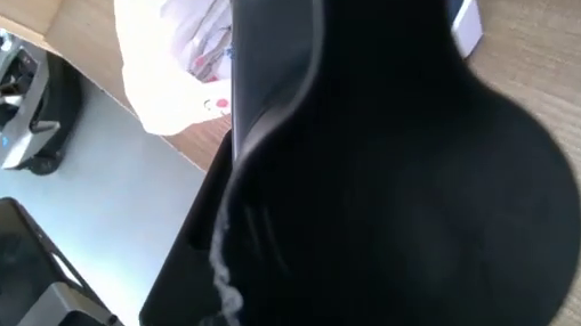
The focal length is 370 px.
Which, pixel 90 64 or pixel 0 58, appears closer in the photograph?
pixel 90 64

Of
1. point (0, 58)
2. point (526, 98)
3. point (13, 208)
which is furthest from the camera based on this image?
point (0, 58)

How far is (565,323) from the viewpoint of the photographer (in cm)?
24.8

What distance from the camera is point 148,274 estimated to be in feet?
4.198

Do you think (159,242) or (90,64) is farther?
(159,242)

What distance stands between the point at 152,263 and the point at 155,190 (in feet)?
0.854

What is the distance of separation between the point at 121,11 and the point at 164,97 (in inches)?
3.74

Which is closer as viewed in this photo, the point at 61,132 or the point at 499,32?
the point at 499,32

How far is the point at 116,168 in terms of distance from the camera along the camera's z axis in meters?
1.486

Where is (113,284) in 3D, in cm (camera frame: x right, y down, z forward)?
(-64.2, 44.1, 133.3)

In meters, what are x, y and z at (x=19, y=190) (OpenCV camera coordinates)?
(-1.314, 0.136, 1.753)

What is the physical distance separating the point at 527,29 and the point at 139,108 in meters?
0.372

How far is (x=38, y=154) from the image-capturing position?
5.239 ft

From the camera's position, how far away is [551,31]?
0.291 metres

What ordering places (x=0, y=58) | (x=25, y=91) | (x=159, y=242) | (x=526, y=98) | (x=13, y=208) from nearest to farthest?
1. (x=526, y=98)
2. (x=13, y=208)
3. (x=159, y=242)
4. (x=25, y=91)
5. (x=0, y=58)

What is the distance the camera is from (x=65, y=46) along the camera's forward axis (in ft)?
1.944

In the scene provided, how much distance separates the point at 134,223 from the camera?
1366 mm

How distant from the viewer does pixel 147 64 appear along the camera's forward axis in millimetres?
324

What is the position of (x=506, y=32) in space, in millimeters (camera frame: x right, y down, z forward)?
(174, -106, 305)

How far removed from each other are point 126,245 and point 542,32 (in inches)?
54.78

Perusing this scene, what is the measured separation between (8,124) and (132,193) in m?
0.727

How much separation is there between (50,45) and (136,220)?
2.863 feet

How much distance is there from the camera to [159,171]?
4.525ft
